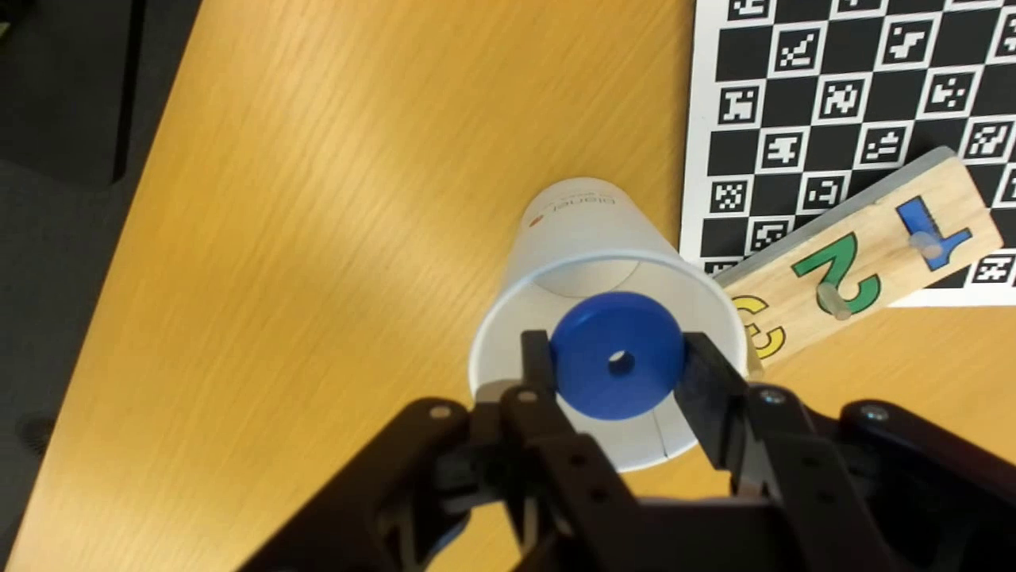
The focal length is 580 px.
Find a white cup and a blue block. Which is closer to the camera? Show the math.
White cup: pixel (575, 222), depth ≈ 19.9 cm
Blue block: pixel (616, 325), depth ≈ 15.7 cm
Compare the depths: 15.7 < 19.9
Closer to the camera: blue block
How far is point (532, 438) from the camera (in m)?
0.107
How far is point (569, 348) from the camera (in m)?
0.158
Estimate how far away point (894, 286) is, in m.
0.261
